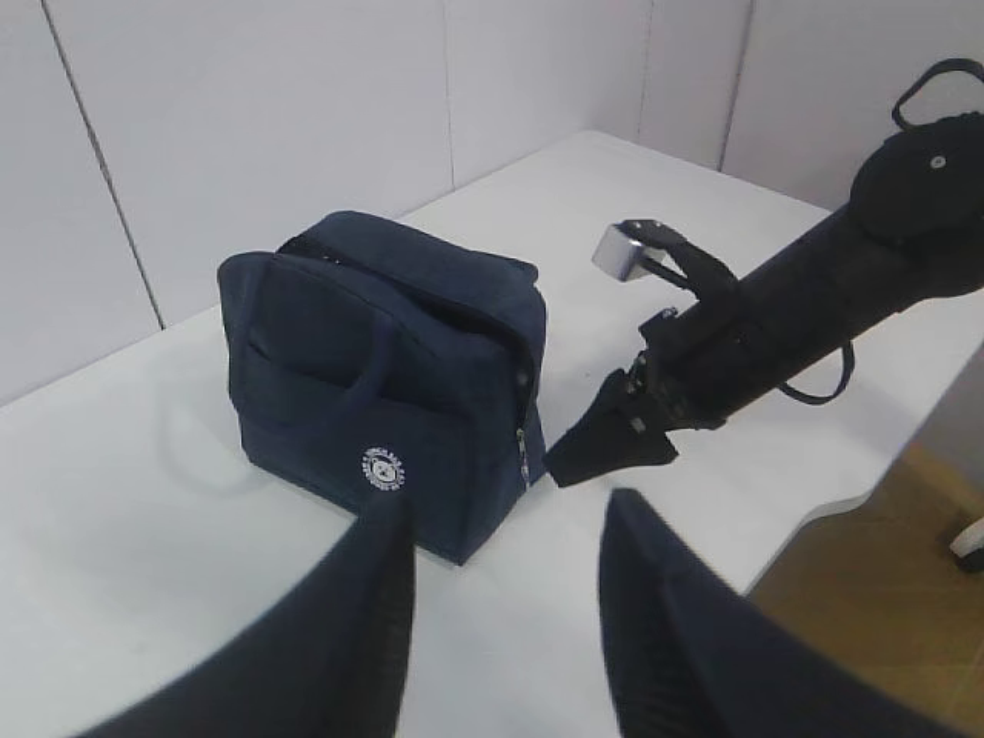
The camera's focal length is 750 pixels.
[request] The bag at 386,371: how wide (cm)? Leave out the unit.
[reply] 22.7
